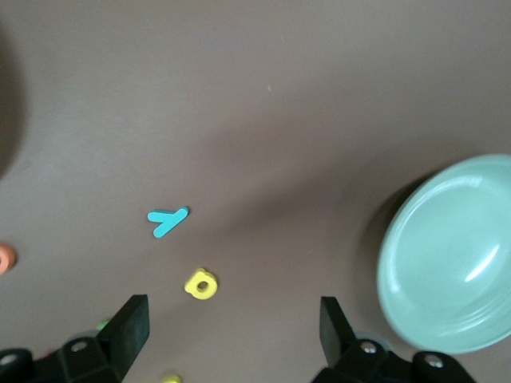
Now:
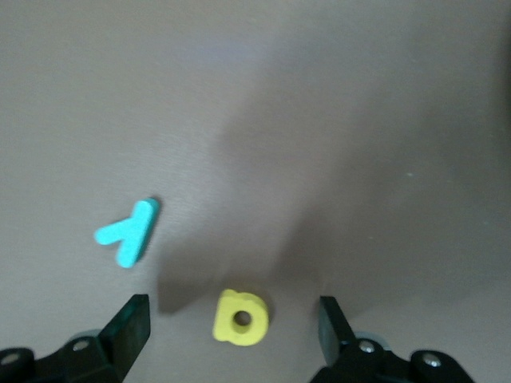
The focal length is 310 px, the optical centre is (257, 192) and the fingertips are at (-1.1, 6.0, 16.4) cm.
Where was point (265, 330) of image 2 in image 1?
[214, 293]
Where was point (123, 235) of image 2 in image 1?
[164, 220]
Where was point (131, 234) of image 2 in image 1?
[169, 221]
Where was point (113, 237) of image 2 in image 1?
[158, 219]
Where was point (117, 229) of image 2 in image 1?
[162, 216]
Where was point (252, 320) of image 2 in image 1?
[208, 286]
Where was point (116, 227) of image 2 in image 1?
[162, 215]
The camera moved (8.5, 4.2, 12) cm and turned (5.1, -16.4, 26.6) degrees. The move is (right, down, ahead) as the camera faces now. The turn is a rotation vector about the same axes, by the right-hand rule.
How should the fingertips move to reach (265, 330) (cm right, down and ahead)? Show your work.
Match in image 1: (214, 293)
Lens distortion: small
With the camera's turn undone = (214, 293) rotated by (-5.1, 16.4, -26.6) degrees = (360, 315)
Parallax in x = 360 - 265 = 95 px
Pixels from centre = 360 - 257 = 103 px
Depth = (focal length · move right - pixels from centre · move ahead) / parallax = (310 · 8.5 - 103 · 12) / 95 = (2635 - 1236) / 95 = 1399 / 95 = 14.7 cm
Right of the camera = (x - centre x) · depth / focal length = (265 - 257) · 14.7 / 310 = 0.4 cm
Down from the camera = (y - centre y) · depth / focal length = (330 - 192) · 14.7 / 310 = 6.5 cm
Offset = (right, down, depth) - fingertips = (0.4, 6.5, 14.7) - (-1.1, 6.0, 16.4) = (1.5, 0.5, -1.7) cm
Would the fingertips close on that exact spot? yes
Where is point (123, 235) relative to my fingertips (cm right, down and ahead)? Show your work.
Match in image 1: (164, 220)
Lens distortion: small
With the camera's turn undone = (164, 220) rotated by (-5.1, 16.4, -26.6) degrees = (280, 264)
Parallax in x = 280 - 123 = 157 px
Pixels from centre = 280 - 257 = 23 px
Depth = (focal length · move right - pixels from centre · move ahead) / parallax = (310 · 8.5 - 23 · 12) / 157 = (2635 - 276) / 157 = 2359 / 157 = 15.0 cm
Right of the camera = (x - centre x) · depth / focal length = (123 - 257) · 15.0 / 310 = -6.5 cm
Down from the camera = (y - centre y) · depth / focal length = (235 - 192) · 15.0 / 310 = 2.1 cm
Offset = (right, down, depth) - fingertips = (-6.5, 2.1, 15.0) - (-1.1, 6.0, 16.4) = (-5.4, -3.9, -1.4) cm
Would the fingertips close on that exact spot? no
